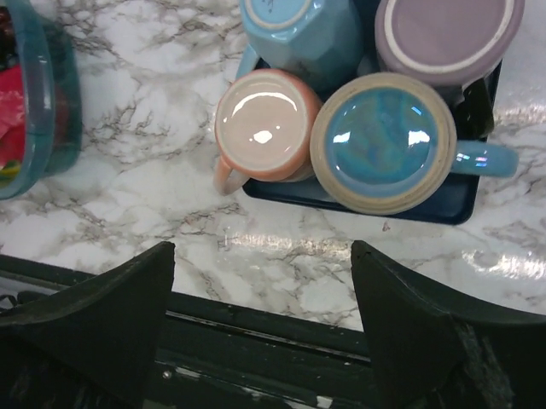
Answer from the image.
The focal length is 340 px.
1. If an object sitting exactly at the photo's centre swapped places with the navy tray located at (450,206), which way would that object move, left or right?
right
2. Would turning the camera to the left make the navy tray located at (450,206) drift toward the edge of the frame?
yes
